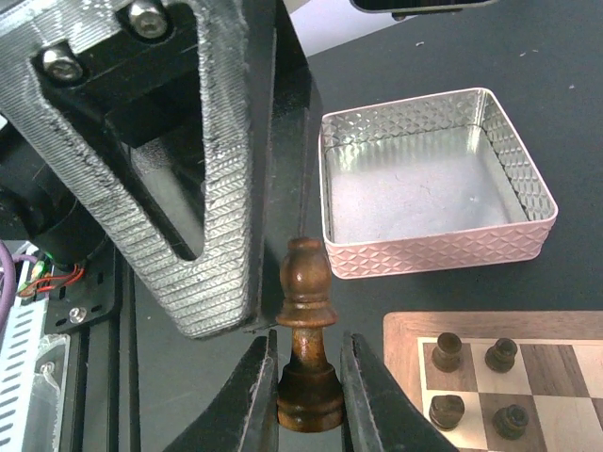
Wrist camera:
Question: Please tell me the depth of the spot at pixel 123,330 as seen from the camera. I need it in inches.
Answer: Its depth is about 13.1 in.

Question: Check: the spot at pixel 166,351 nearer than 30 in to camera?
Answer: yep

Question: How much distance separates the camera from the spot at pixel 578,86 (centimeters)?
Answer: 40.7 cm.

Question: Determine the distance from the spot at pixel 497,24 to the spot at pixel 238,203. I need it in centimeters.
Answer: Roughly 61.0 cm in a straight line.

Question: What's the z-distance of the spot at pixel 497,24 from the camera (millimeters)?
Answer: It's 521 mm away.

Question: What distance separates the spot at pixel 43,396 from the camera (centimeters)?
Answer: It's roughly 30.6 cm from the lens.

